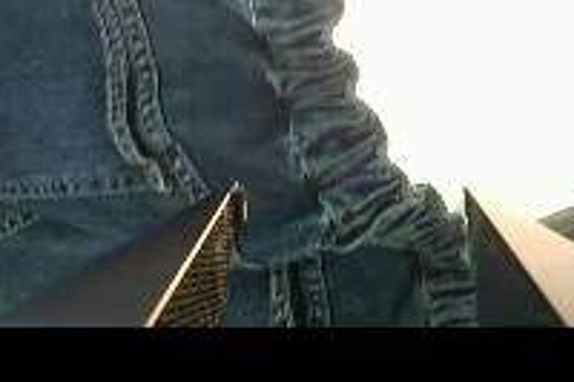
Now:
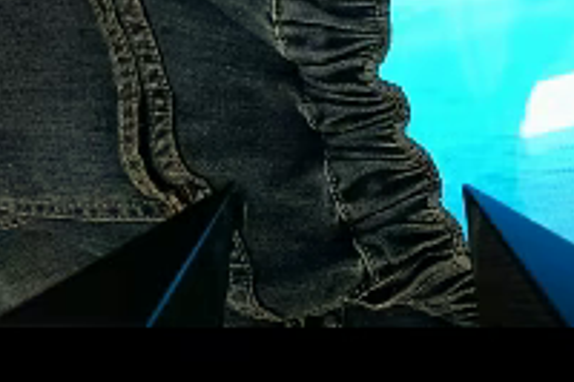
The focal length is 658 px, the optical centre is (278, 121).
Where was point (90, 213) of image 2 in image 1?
[74, 190]
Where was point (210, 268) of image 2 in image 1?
on the gripper
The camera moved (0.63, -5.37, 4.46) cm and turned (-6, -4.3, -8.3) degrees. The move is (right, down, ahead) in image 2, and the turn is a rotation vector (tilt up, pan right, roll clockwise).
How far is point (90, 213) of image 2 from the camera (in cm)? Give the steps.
In image 1: (74, 190)
Lens distortion: small
Without the rotation = (74, 190) rotated by (6, 4.3, 8.3) degrees = (125, 94)
Shift in y = 94 − 213 = -119 px
Pixels from centre = 94 − 121 = -27 px
Depth = (focal length × move down − pixels from centre × move ahead) ÷ shift = (658 × (-5.37) − (-27) × 4.46) ÷ (-119) = (-3533.46 − (-120.42)) ÷ (-119) = -3413.04 ÷ (-119) = 28.7 cm
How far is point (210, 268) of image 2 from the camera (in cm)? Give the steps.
In image 1: it moves with the camera, so can't triangulate
Depth ≈ 14.2 cm
